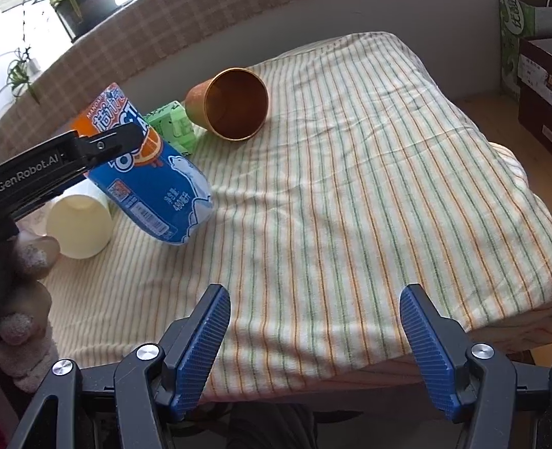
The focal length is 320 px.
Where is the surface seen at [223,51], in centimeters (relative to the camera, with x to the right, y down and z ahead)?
(-10.1, -30.2, 49.6)

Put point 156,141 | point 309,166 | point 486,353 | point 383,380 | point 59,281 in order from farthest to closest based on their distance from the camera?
1. point 59,281
2. point 309,166
3. point 156,141
4. point 383,380
5. point 486,353

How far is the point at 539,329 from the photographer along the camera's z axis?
127mm

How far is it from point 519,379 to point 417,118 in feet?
0.736

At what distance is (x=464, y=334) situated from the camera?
7.6 cm

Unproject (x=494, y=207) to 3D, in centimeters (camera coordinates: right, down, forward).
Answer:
(13.2, -0.9, 15.8)

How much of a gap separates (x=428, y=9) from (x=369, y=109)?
0.388 m

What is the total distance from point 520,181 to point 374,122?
0.429 feet

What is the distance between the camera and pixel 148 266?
25.1cm

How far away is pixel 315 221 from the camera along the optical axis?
0.674ft

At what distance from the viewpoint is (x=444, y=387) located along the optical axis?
6.5cm

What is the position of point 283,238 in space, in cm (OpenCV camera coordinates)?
(0.5, 0.9, 20.7)

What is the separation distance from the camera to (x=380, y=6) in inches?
17.16

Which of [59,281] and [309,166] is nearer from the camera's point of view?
[309,166]

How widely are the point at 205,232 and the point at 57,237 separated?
0.543ft

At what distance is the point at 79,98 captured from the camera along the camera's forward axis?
527 mm

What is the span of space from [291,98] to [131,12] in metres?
0.378

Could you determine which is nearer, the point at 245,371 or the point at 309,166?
the point at 245,371

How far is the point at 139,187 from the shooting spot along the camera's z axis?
19.1 centimetres

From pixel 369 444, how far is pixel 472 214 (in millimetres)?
569

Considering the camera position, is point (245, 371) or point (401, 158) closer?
point (245, 371)

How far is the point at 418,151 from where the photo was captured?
0.690ft

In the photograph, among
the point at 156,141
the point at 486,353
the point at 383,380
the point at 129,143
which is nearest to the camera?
the point at 486,353
